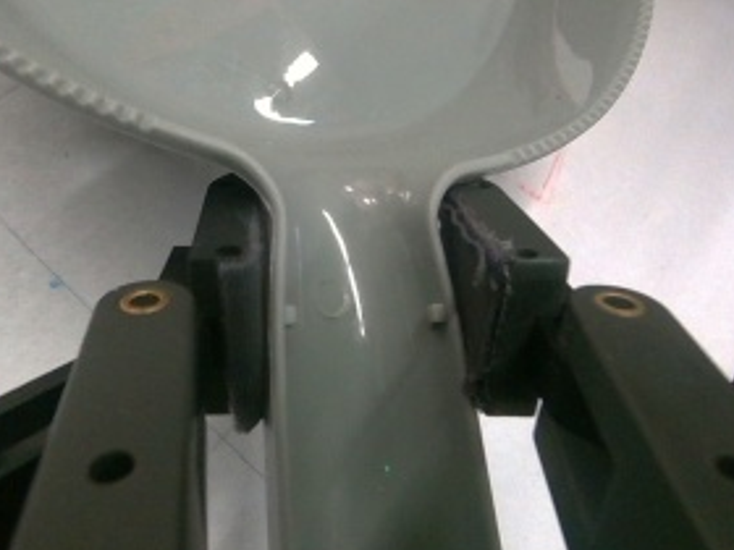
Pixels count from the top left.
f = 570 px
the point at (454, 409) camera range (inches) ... 3.3
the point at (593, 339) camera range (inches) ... 2.8
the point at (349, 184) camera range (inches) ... 3.9
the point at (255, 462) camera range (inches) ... 5.0
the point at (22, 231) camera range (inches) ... 4.7
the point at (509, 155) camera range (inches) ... 4.1
